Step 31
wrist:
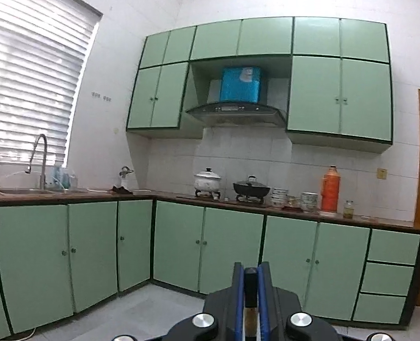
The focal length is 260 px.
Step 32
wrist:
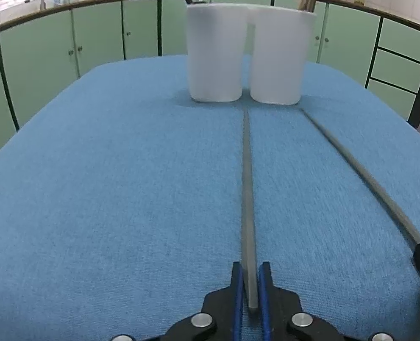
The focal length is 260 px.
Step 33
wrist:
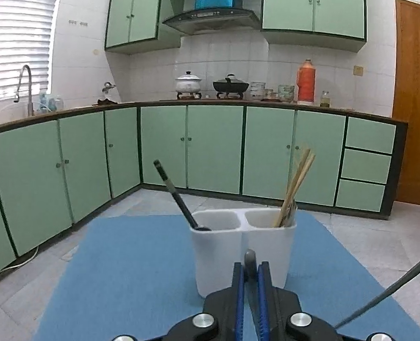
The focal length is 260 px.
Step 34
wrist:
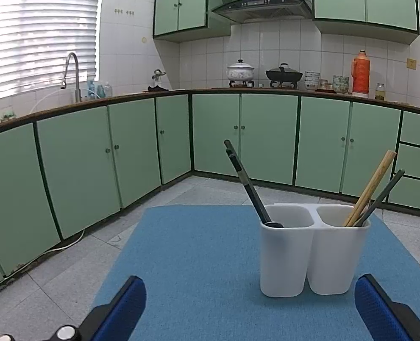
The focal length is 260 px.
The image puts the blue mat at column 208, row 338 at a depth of 0.9 ft.
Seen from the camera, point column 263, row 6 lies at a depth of 5.6 ft.
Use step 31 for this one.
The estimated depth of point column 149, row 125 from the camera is 7.6 ft.
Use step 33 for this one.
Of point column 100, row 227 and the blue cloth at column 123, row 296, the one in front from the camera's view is the blue cloth at column 123, row 296.
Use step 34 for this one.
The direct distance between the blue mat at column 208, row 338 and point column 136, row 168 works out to 5.2 ft.
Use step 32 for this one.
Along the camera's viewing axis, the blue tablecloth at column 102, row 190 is 0.6 ft out.
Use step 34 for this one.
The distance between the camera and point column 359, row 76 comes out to 4.8 ft.
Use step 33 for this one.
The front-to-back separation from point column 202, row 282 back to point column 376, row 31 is 4.5 ft.
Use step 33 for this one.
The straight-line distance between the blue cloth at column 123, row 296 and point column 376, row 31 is 8.3 ft.
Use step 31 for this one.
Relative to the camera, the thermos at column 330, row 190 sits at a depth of 5.2 ft.
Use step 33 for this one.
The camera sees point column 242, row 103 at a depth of 6.0 ft.
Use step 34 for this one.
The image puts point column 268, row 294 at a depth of 1.1 ft.
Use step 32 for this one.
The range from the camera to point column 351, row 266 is 0.4 ft.
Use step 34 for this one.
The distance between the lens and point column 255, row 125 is 6.3 ft.
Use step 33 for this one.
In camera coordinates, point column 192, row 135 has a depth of 6.6 ft.
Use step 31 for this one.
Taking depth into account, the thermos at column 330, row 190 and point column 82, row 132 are 6.5 ft apart.
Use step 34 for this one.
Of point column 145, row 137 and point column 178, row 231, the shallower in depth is point column 178, row 231.
